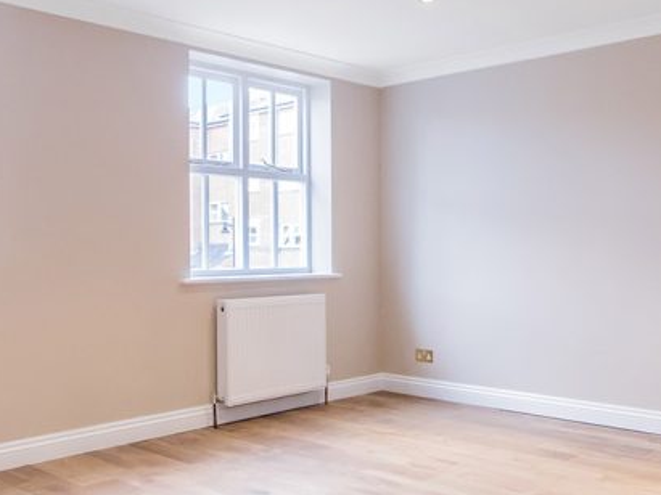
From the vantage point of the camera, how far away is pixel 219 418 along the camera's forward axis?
16.7 ft

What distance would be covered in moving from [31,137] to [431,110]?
311 cm

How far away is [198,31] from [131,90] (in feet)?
2.13

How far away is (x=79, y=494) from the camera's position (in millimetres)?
3624

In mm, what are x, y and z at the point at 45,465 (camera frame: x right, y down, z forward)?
(-1566, 1200, 4121)

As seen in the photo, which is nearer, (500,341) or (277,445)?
(277,445)

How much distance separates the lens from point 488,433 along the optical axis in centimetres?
482

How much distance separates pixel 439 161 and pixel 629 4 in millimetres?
1879

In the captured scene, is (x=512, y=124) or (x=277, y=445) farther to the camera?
(x=512, y=124)

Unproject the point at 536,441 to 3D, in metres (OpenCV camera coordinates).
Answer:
(1.26, 1.19, 4.62)

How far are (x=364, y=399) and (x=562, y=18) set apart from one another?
10.3 ft

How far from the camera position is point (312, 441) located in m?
4.67

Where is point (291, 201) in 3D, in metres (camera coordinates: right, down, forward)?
(-0.31, -0.36, 5.98)

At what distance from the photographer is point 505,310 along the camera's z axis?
5.52 meters

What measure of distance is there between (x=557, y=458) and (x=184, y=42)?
3443 mm

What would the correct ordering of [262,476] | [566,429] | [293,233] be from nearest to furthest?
[262,476]
[566,429]
[293,233]

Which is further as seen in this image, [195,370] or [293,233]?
[293,233]

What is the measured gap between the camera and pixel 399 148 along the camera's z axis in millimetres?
6244

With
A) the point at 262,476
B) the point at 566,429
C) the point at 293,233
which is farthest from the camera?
the point at 293,233

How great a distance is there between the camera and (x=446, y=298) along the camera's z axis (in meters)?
5.90

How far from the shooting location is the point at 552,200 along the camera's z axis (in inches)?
208

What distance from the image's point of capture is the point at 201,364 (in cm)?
502

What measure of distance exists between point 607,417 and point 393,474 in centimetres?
185
